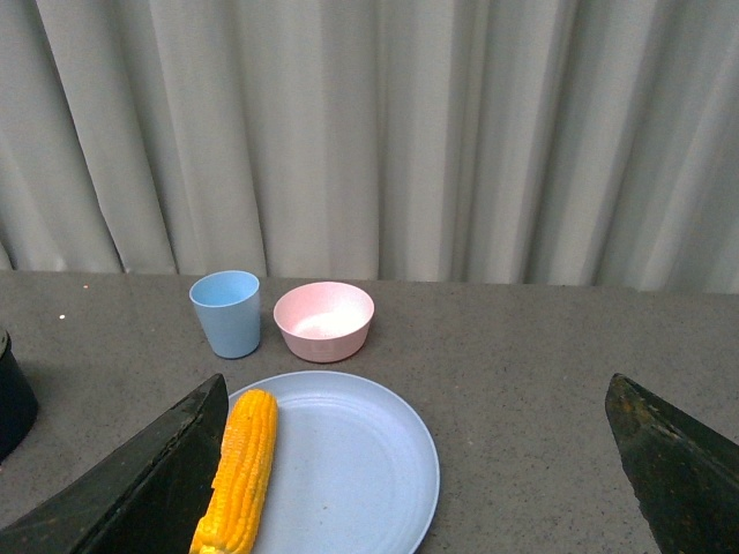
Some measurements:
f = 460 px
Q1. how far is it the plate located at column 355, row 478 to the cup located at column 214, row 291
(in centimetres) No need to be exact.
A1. 28 centimetres or so.

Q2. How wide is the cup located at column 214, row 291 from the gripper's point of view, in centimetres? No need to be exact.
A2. Around 7 centimetres, I'd say.

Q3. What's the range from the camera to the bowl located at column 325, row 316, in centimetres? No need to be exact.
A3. Its depth is about 60 centimetres.

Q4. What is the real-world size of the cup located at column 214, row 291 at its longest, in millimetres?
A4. 101 millimetres end to end.

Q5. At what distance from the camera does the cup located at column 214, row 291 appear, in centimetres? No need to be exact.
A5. Estimated at 54 centimetres.

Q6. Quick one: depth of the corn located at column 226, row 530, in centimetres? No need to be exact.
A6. Looks like 31 centimetres.

